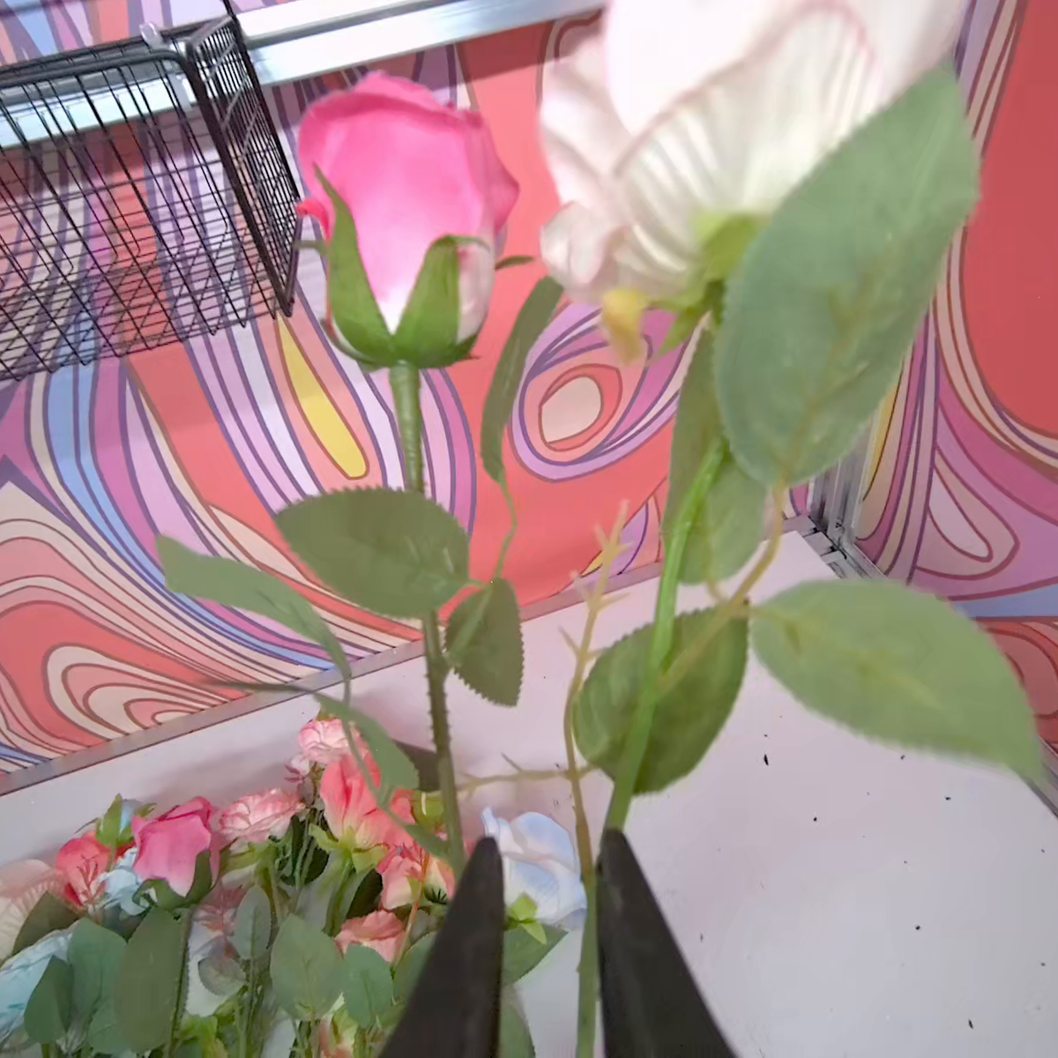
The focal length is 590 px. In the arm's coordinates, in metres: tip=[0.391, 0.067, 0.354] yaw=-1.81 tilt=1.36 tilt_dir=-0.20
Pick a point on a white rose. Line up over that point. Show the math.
White rose: at (706, 100)
Spot straight below the gripper: below the image
Error right in the image: about 0.040 m
Error up in the image: about 0.054 m
Image right, in the arm's axes = (cos(yaw), sin(yaw)) = (cos(-1.81), sin(-1.81)) = (-0.237, -0.972)
Image up, in the arm's axes = (-sin(yaw), cos(yaw)) = (0.972, -0.237)
Move = error right * image right + error up * image up = 0.040 * (-0.237, -0.972) + 0.054 * (0.972, -0.237) = (0.043, -0.052) m
Target = tip + move = (0.391, 0.067) + (0.043, -0.052) = (0.434, 0.015) m
Length of the move = sqrt(0.043^2 + (-0.052)^2) = 0.067 m
Already lined up (within 0.02 m)? 0.067 >= 0.02, so no
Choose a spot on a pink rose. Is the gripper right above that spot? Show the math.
Pink rose: at (376, 931)
Spot straight below the gripper: below the image
Error right in the image: about -0.151 m
Error up in the image: about 0.096 m
Image right, in the arm's axes = (cos(yaw), sin(yaw)) = (cos(-1.81), sin(-1.81)) = (-0.237, -0.972)
Image up, in the arm's axes = (-sin(yaw), cos(yaw)) = (0.972, -0.237)
Move = error right * image right + error up * image up = -0.151 * (-0.237, -0.972) + 0.096 * (0.972, -0.237) = (0.129, 0.124) m
Target = tip + move = (0.391, 0.067) + (0.129, 0.124) = (0.520, 0.191) m
Length of the move = sqrt(0.129^2 + 0.124^2) = 0.179 m
Lined up (within 0.02 m)? 0.179 >= 0.02, so no
